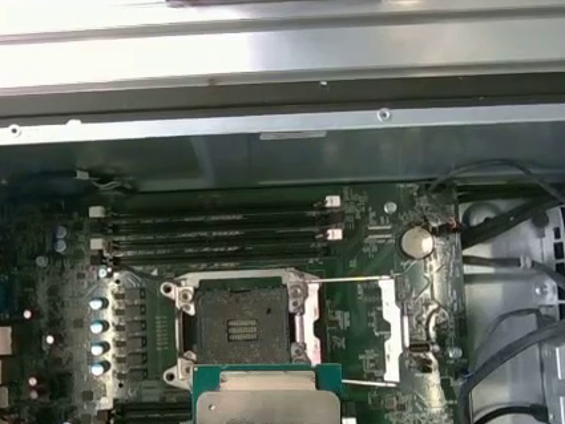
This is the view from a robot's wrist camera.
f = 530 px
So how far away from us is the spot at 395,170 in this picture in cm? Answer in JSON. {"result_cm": 32.9}
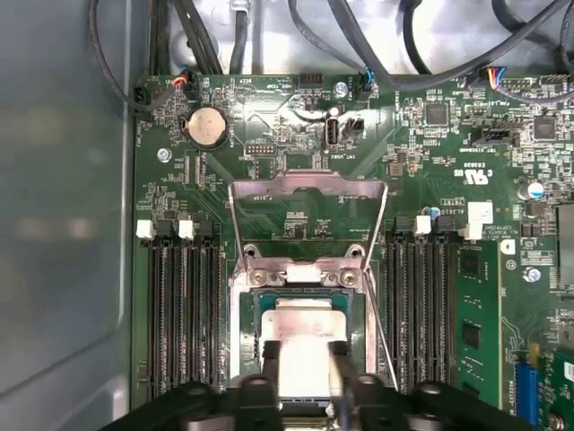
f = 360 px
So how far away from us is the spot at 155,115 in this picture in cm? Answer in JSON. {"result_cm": 19.2}
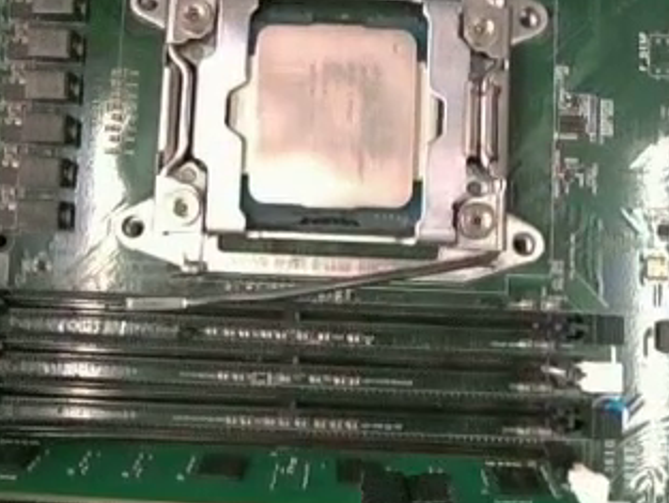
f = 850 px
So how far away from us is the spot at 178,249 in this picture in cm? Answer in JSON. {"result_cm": 20.3}
